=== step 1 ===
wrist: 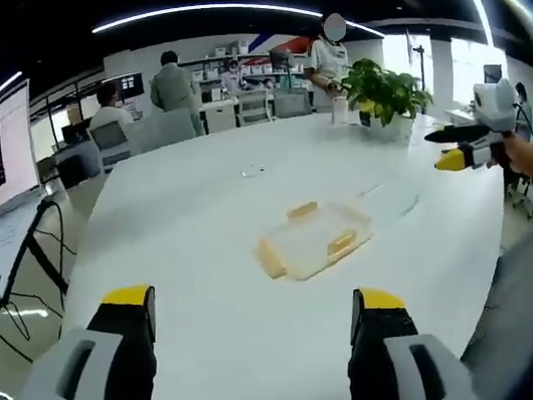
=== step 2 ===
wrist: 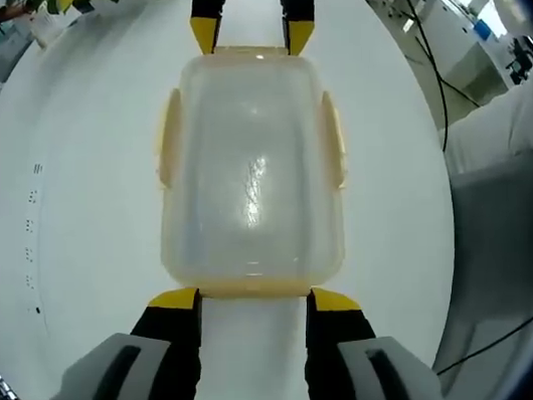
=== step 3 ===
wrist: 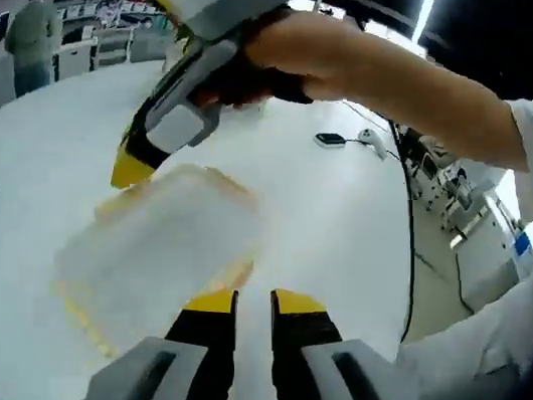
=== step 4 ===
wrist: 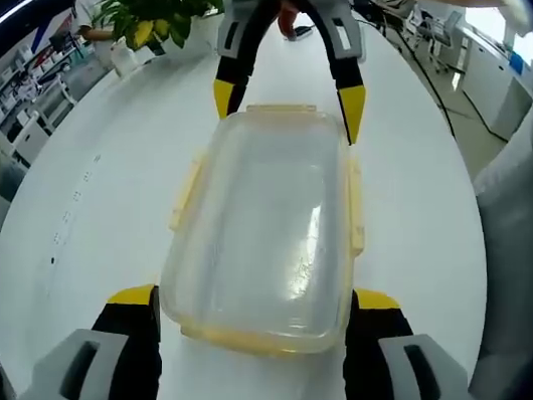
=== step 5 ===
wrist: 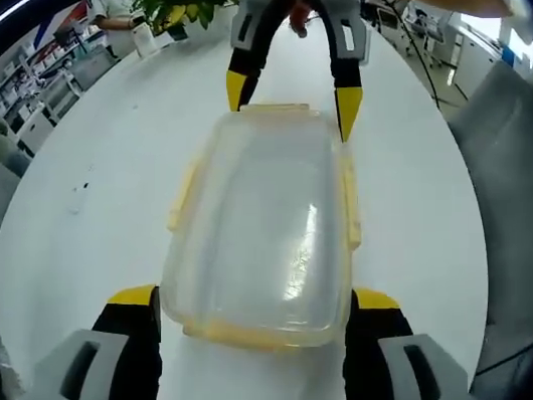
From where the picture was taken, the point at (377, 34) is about 18.4 inches away.
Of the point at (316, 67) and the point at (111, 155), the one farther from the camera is the point at (316, 67).
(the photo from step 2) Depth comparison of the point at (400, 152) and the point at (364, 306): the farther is the point at (400, 152).
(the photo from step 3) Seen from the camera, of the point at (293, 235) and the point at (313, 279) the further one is the point at (293, 235).
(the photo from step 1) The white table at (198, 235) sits 14.5 inches from the camera.
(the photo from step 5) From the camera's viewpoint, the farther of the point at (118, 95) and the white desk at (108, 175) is the point at (118, 95).
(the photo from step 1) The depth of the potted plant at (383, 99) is 25.0 inches.
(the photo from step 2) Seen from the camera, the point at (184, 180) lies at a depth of 6.7 inches.
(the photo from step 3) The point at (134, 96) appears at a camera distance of 17.4 inches.
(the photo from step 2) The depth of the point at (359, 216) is 7.9 inches.
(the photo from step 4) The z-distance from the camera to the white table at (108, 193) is 9.9 inches.
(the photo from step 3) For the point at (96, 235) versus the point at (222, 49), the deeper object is the point at (96, 235).
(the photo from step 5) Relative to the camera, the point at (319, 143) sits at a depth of 7.1 inches.
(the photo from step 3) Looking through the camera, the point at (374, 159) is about 23.6 inches away.
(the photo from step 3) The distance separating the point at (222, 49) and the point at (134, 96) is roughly 21.4 inches.
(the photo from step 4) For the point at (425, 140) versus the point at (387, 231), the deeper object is the point at (425, 140).
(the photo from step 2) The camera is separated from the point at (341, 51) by 9.7 inches.
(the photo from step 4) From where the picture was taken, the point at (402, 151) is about 8.7 inches away.
